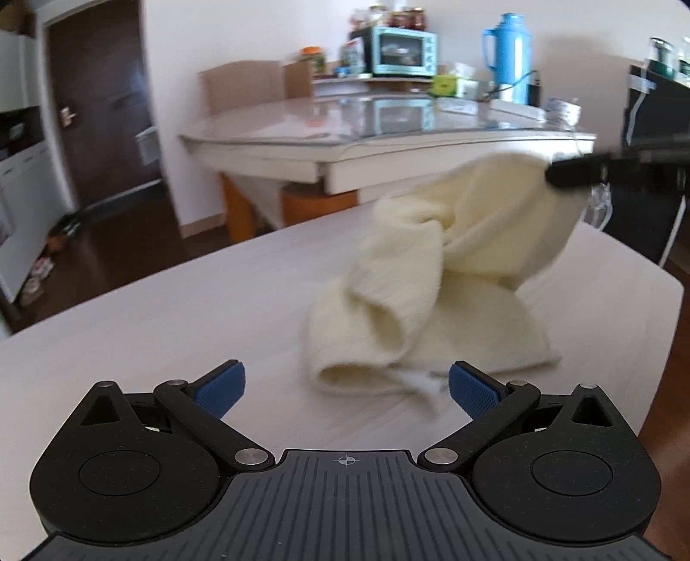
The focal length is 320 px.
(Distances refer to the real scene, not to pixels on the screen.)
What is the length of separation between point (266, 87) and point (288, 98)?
0.158 meters

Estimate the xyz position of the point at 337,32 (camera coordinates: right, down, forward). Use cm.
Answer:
(-4.6, -150.8, 149.5)

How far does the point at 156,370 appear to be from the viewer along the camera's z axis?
8.20 inches

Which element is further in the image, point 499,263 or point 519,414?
point 499,263

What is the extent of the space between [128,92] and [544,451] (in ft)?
11.464

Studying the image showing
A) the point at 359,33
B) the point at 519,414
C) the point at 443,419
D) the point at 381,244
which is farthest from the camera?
the point at 359,33

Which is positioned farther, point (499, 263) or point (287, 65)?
point (287, 65)

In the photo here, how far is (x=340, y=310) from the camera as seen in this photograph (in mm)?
215

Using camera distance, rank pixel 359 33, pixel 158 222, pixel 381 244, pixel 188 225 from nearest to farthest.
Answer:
pixel 381 244 → pixel 359 33 → pixel 188 225 → pixel 158 222

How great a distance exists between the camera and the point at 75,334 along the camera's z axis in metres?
0.238

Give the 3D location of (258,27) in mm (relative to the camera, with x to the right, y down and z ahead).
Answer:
(-467, -1385, 1281)

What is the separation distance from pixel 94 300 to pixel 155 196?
9.003ft

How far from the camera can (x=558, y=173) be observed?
149 millimetres

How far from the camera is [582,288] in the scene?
25.8 cm

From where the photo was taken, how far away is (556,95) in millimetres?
1054

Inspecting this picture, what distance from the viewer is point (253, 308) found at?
26.4 cm

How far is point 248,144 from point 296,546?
1.406 ft

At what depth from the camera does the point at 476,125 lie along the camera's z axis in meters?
0.473

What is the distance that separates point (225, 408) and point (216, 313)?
151mm

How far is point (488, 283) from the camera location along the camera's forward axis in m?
0.214

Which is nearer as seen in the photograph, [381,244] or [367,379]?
[367,379]

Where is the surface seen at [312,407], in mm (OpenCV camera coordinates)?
(-20, 74, 185)

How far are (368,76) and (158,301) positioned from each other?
167.1 cm
